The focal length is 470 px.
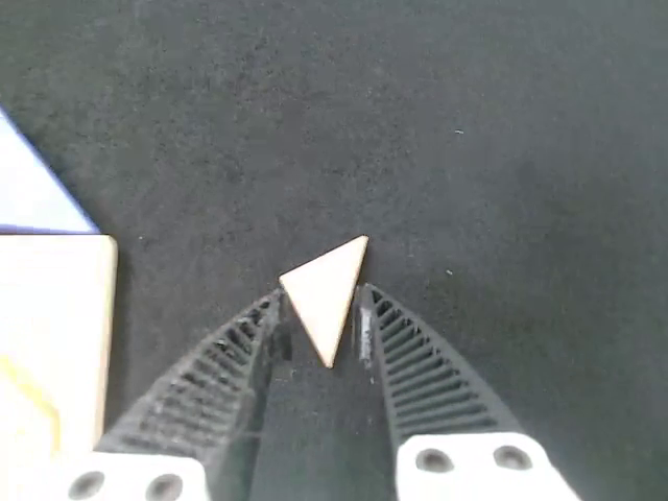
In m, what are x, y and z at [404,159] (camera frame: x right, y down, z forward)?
(0.031, -0.034, 0.190)

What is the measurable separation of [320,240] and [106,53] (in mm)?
117

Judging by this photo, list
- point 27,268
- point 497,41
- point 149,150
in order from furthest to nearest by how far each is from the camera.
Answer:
point 497,41 → point 149,150 → point 27,268

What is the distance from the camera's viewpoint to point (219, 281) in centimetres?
16.8

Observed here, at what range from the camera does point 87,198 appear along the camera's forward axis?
17.4 cm

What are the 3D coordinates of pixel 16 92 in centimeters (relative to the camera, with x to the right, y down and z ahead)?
(-12.1, -5.9, 18.4)

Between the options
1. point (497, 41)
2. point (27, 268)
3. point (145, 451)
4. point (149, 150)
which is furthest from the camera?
point (497, 41)

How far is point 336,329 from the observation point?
15.9 cm

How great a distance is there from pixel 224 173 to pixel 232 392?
4.23 inches

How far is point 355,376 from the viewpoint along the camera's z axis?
16.2cm

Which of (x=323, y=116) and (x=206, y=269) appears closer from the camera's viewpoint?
(x=206, y=269)

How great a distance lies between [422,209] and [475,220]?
0.021 metres

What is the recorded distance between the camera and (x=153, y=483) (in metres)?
0.072

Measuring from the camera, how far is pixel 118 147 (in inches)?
7.12

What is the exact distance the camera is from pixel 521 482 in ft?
0.238

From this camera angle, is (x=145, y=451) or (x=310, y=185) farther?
(x=310, y=185)

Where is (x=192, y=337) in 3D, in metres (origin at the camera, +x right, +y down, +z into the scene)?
(-0.046, 0.032, 0.162)

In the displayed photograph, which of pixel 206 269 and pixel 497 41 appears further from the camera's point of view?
pixel 497 41

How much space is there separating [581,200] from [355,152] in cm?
9.3

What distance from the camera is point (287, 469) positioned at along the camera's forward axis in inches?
5.97

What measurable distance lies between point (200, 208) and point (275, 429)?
8.2 cm

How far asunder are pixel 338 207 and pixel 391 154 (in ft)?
0.105

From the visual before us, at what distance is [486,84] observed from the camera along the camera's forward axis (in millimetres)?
205
